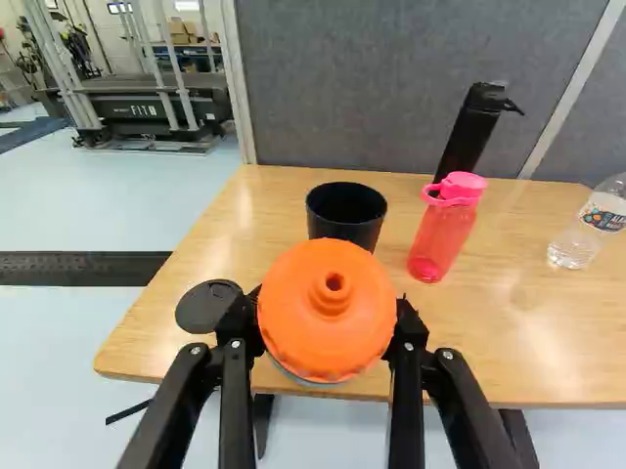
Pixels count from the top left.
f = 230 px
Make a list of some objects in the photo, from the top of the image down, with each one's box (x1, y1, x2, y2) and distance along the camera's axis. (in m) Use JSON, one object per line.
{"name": "treadmill", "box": [39, 72, 233, 148], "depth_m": 2.277}
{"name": "black bottle", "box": [433, 82, 524, 184], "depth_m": 0.436}
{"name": "pink water bottle", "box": [407, 171, 487, 282], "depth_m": 0.304}

